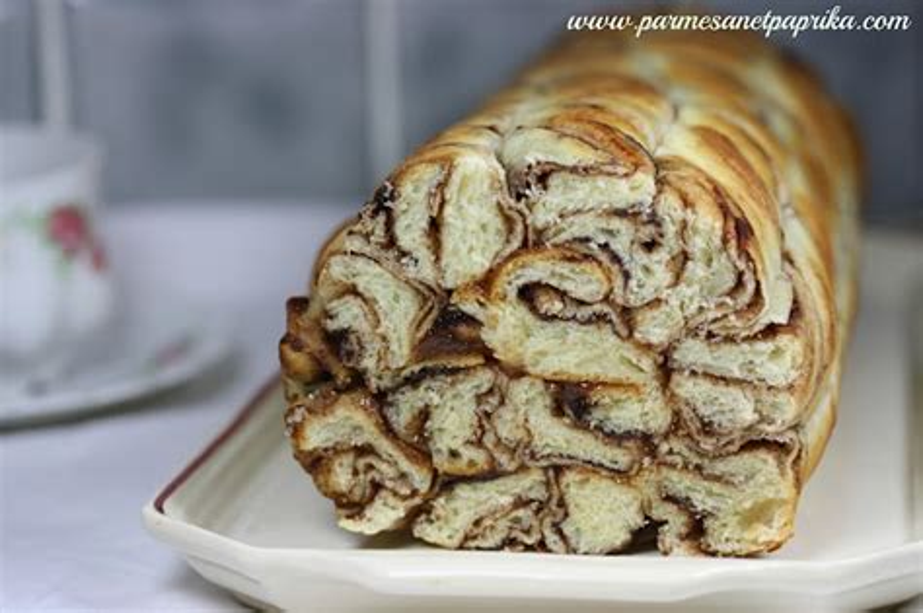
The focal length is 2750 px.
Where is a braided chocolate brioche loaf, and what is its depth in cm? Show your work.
Position in the image: (589, 310)
Opposite edges: (320, 489), (849, 135)
Span in the image = √((849 − 320)² + (489 − 135)²) = 637 px
Physical span ≈ 14.0 cm
Distance from the camera = focal length × physical span ÷ span in the image = 2750 × 14.0 ÷ 637 = 60.4 cm
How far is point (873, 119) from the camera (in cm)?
88.8
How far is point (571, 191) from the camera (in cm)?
59.3
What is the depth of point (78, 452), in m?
0.730
